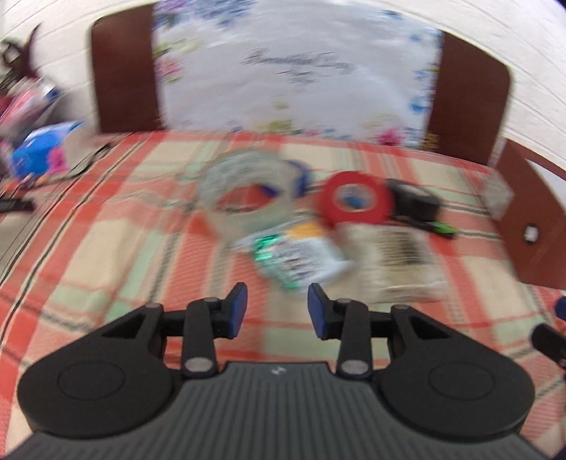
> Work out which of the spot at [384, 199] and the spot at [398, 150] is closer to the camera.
the spot at [384, 199]
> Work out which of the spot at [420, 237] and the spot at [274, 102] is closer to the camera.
the spot at [420, 237]
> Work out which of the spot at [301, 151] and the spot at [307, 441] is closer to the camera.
the spot at [307, 441]
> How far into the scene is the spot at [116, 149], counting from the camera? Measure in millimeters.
around 362 millimeters
